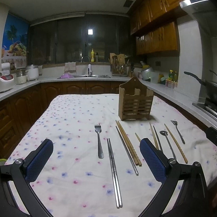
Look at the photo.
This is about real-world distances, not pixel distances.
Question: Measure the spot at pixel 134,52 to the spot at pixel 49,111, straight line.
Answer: Best guess: 211.1 cm.

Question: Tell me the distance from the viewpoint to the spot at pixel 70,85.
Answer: 140.0 cm or so.

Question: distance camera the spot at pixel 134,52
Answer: Somewhere near 197.4 cm.

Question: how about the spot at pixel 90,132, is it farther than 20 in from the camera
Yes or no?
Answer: No.

